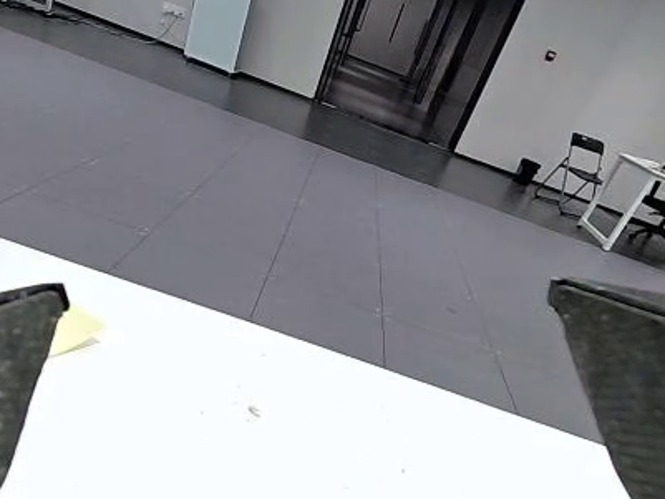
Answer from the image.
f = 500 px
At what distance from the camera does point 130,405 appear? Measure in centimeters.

About 30.0 cm

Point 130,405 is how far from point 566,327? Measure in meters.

About 0.277 m

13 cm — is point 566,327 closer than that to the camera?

Yes

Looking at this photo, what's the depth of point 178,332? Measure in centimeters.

About 37.8 cm

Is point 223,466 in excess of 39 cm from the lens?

No

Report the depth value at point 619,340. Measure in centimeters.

About 7.7 cm

